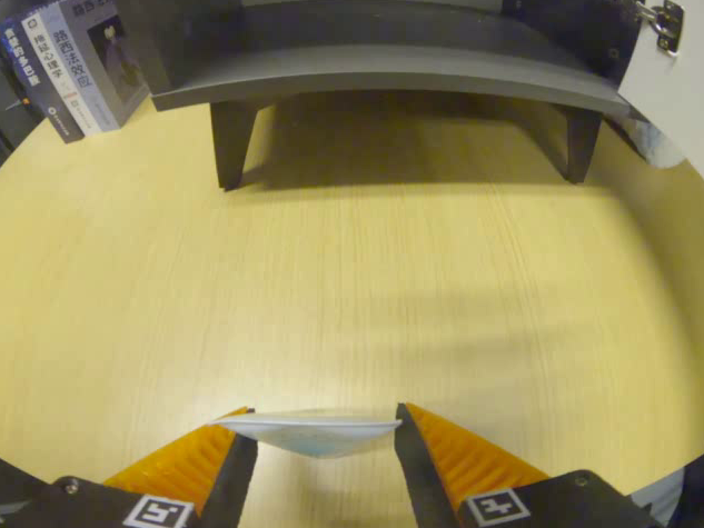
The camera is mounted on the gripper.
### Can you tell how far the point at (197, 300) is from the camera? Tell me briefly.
Roughly 235 millimeters.

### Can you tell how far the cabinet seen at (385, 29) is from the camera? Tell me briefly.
Roughly 241 millimeters.

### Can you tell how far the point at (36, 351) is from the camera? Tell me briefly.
Roughly 206 millimeters.

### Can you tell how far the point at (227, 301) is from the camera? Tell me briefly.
Roughly 235 millimeters.

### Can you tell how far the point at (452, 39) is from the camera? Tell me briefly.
Roughly 231 millimeters.

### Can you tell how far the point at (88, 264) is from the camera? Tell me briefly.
Roughly 252 millimeters.

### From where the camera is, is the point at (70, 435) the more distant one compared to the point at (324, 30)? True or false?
false

